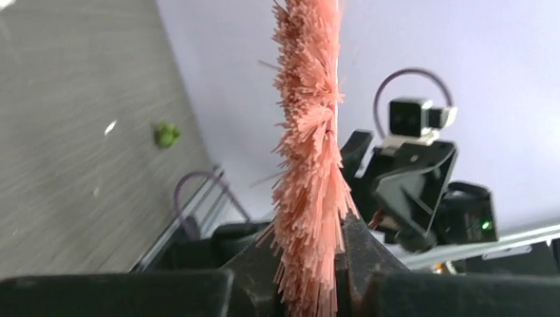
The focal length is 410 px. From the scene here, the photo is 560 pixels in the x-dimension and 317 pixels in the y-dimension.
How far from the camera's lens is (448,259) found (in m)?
0.79

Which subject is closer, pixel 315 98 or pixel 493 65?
pixel 315 98

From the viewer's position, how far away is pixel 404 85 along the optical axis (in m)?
0.75

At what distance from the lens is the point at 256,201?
0.85 m

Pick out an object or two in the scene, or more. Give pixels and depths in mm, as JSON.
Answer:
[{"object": "small green scrap", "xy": [167, 134], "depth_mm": 604}]

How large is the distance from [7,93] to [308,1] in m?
0.37

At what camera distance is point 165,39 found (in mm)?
729

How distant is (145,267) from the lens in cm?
50.1

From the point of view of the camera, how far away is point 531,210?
80.3cm

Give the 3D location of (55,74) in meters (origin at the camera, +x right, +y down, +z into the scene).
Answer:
(-0.222, -0.084, 0.433)

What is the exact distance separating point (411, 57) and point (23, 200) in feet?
2.05

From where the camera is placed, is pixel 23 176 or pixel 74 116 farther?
pixel 74 116

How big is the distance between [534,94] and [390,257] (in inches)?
31.71

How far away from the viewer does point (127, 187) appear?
0.51m

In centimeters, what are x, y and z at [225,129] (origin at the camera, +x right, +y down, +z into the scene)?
(-10.2, -5.6, 80.9)

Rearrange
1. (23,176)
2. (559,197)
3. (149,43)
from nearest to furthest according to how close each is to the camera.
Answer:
(23,176), (149,43), (559,197)

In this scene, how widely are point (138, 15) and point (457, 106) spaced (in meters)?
0.58

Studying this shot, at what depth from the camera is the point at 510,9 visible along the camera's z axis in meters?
0.69
